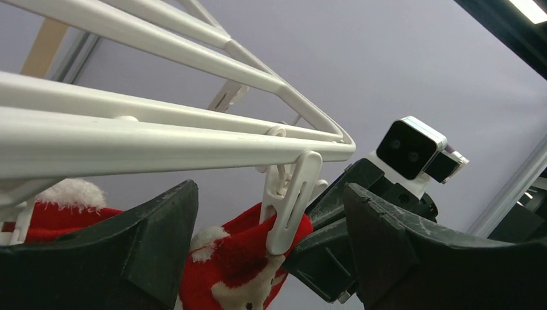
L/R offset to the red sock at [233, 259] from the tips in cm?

left: 2.0 cm

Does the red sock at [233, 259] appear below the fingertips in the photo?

yes

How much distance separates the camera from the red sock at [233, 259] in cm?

roughly 15.8 cm

